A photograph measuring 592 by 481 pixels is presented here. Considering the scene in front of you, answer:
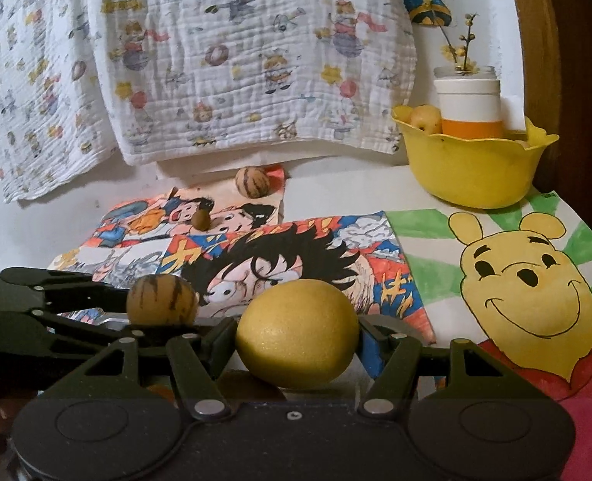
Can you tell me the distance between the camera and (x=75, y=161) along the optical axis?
16.78 inches

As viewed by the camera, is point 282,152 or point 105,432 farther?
point 282,152

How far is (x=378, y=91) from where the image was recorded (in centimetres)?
35.2

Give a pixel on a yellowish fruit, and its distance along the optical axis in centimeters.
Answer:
(425,117), 31.4 centimeters

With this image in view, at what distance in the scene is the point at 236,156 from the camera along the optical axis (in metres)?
0.434

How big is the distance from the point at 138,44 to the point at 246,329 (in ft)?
1.430

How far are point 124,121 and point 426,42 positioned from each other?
45.9 cm

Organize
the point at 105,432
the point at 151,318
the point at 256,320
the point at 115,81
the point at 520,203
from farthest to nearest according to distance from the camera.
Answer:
the point at 115,81, the point at 520,203, the point at 151,318, the point at 256,320, the point at 105,432

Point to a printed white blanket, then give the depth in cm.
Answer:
(213, 66), 34.8 cm

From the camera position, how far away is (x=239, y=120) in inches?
15.56

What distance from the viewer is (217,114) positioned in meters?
0.388

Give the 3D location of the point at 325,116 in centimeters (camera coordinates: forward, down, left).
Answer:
(38.1, -17.6, -4.1)

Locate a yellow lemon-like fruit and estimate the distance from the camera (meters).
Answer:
[297, 337], 0.109 meters

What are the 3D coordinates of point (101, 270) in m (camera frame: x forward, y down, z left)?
(0.336, 0.038, 0.272)

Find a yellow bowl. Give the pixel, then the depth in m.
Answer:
[469, 173], 0.254 m

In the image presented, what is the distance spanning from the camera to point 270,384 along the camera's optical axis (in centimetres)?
11.4

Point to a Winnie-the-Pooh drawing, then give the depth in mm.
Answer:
(523, 281), 195 mm

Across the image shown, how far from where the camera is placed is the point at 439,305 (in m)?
0.196

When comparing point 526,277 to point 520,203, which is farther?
point 520,203

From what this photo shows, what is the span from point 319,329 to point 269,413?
0.199 ft

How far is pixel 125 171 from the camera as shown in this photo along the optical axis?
0.473m

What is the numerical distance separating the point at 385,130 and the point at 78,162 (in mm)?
547

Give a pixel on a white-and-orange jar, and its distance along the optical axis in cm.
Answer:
(469,103), 24.3 cm
